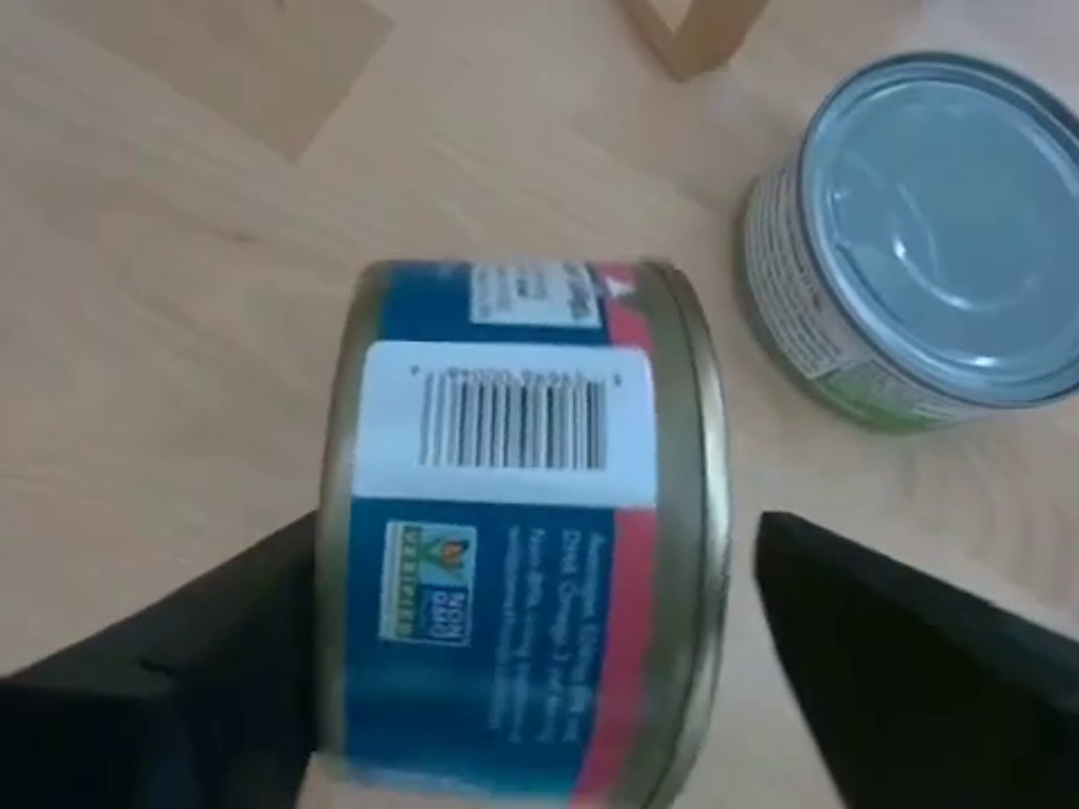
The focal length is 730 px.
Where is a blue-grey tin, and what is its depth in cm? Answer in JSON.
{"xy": [947, 239], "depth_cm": 15.9}
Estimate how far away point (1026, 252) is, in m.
0.160
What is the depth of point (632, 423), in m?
0.080
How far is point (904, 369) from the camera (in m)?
0.151
